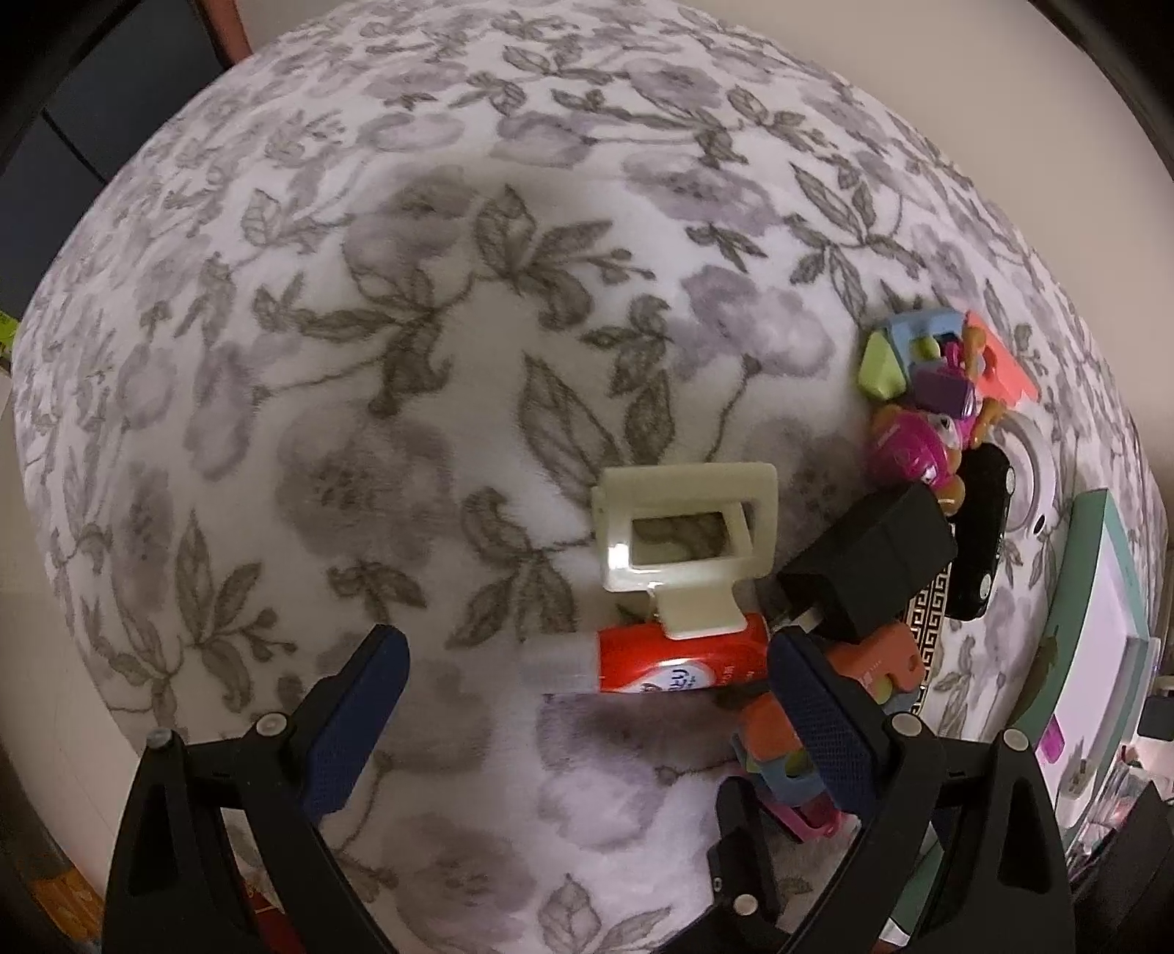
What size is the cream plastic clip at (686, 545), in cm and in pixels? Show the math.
True size ≈ 4.6 cm
Edge pixels: (683, 464), (691, 637)
Size in pixels = √((691 − 683)² + (637 − 464)²) = 173 px
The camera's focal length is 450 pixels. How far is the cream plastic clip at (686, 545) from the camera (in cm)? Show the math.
Depth = focal length × true size ÷ size in pixels = 450 × 4.6 ÷ 173 = 12.0 cm
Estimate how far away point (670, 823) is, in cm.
13.1
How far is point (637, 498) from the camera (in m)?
0.117
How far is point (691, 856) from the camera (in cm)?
13.0
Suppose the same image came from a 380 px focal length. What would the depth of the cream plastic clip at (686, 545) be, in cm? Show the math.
Depth = focal length × true size ÷ size in pixels = 380 × 4.6 ÷ 173 = 10.1 cm
